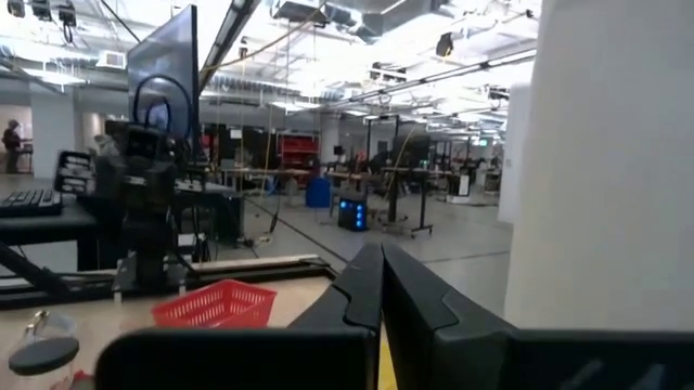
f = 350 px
(1) After a left-right flip of the image, is the white cylinder @ (601,272) to the right or left of the black disc @ (47,353)?
Solution: Left
(2) Would a gripper starting at the left edge of the image have less or more risk of hitting the white cylinder @ (601,272) than one at the right edge?
Solution: Less
